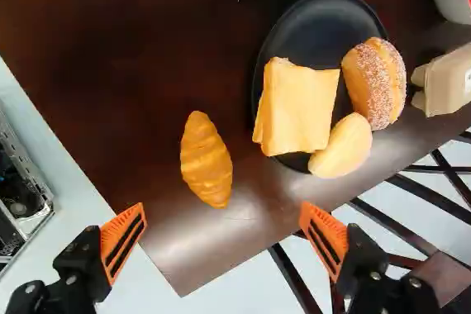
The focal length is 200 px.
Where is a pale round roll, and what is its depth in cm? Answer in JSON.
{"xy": [374, 71], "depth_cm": 26.5}
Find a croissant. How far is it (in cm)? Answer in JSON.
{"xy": [205, 158], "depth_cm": 24.4}
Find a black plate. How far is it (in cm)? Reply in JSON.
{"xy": [330, 21], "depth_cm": 27.1}
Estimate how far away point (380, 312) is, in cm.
9.0
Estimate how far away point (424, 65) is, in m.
0.341
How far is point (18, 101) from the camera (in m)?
0.800
